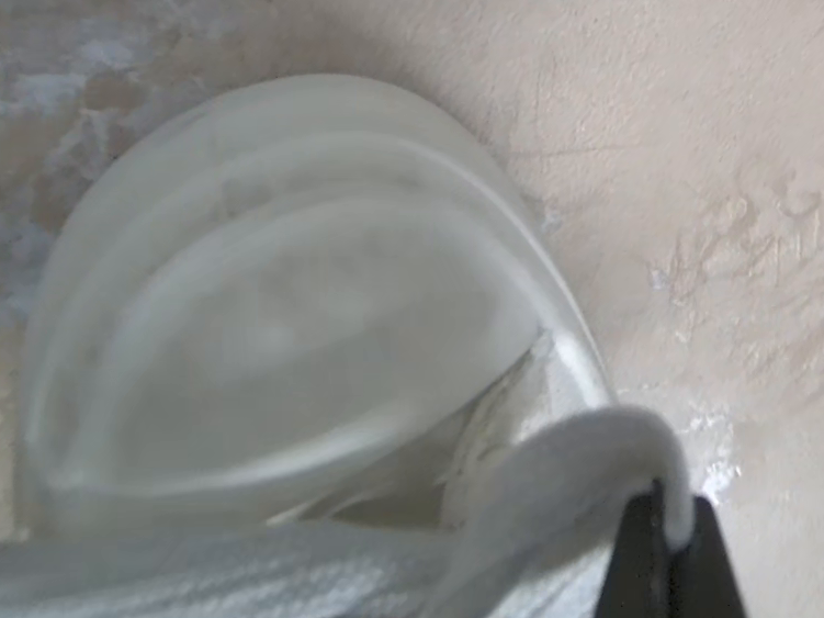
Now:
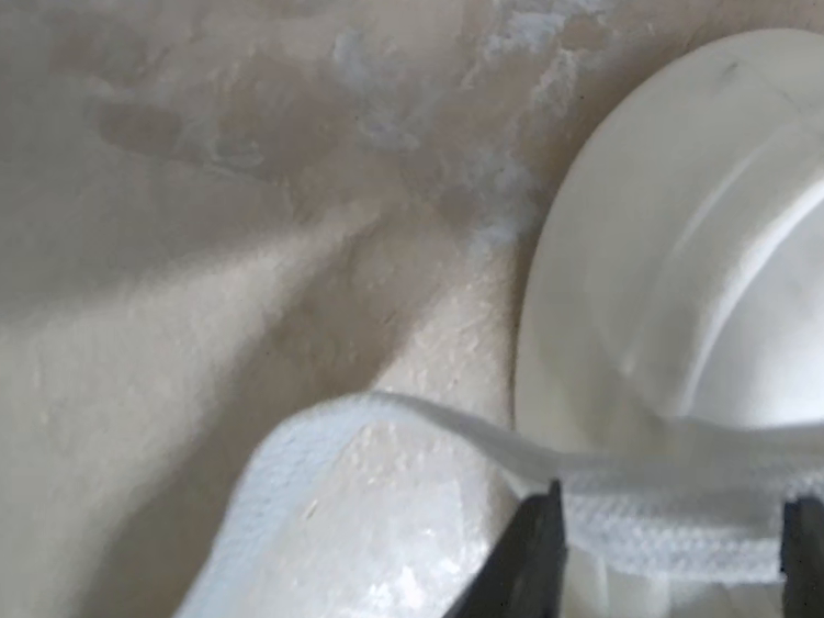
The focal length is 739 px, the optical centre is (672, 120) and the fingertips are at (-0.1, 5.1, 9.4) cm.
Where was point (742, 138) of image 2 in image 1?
[154, 193]
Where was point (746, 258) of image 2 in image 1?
[122, 320]
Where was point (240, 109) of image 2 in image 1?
out of view
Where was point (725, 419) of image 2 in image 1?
[120, 488]
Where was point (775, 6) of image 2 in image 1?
[357, 50]
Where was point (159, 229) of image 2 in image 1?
out of view
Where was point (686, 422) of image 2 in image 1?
[78, 491]
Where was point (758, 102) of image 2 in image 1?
[186, 154]
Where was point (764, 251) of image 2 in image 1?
[139, 312]
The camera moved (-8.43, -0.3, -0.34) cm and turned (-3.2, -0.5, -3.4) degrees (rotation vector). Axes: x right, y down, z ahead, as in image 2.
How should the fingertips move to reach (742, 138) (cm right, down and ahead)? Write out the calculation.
In image 1: (154, 193)
Lens distortion: small
Without the rotation = (154, 193) rotated by (3.2, 0.5, 3.4) degrees = (163, 121)
Shift in x = 163 − 742 = -579 px
Pixels from centre = 163 − 672 = -509 px
Depth = (focal length × move right − pixels from centre × move ahead) / shift = (739 × (-8.43) − (-509) × (-0.34)) / (-579) = (-6229.77 − 173.06) / (-579) = -6402.83 / (-579) = 11.1 cm
Right of the camera = (x − centre x) × depth / focal length = (742 − 672) × 11.1 / 739 = 1.1 cm
Down from the camera = (y − centre y) × depth / focal length = (138 − 120) × 11.1 / 739 = 0.3 cm
From the fingertips = (right, down, depth) − fingertips = (1.1, 0.3, 11.1) − (-0.1, 5.1, 9.4) = (1.2, -4.8, 1.7) cm
Between the fingers? no
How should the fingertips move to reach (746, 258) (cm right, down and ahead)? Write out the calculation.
In image 1: (122, 320)
Lens distortion: small
Without the rotation = (122, 320) rotated by (3.2, 0.5, 3.4) degrees = (129, 243)
Shift in x = 129 − 746 = -617 px
Pixels from centre = 129 − 672 = -543 px
Depth = (focal length × move right − pixels from centre × move ahead) / shift = (739 × (-8.43) − (-543) × (-0.34)) / (-617) = (-6229.77 − 184.62) / (-617) = -6414.39 / (-617) = 10.4 cm
Right of the camera = (x − centre x) × depth / focal length = (746 − 672) × 10.4 / 739 = 1.0 cm
Down from the camera = (y − centre y) × depth / focal length = (258 − 120) × 10.4 / 739 = 1.9 cm
From the fingertips = (right, down, depth) − fingertips = (1.0, 1.9, 10.4) − (-0.1, 5.1, 9.4) = (1.1, -3.2, 1.0) cm
Between the fingers? no
